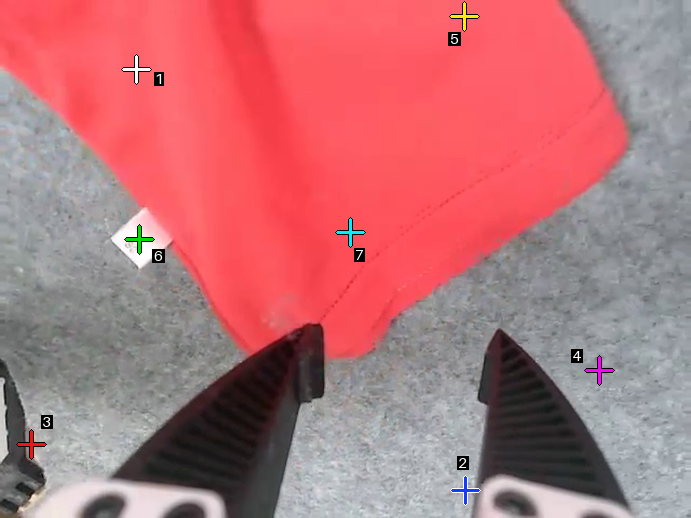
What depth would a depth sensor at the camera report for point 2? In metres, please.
It's roughly 0.249 metres from the lens.
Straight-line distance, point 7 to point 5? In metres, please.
They're about 0.081 metres apart.
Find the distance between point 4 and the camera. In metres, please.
Point 4 sits about 0.216 metres away.
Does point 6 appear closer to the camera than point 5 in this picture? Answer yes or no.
no
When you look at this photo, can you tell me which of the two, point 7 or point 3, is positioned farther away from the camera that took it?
It would be point 3.
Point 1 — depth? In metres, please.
That's 0.161 metres.
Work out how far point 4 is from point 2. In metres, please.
Close to 0.092 metres.
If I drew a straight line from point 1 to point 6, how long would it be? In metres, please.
Straight line: 0.062 metres.
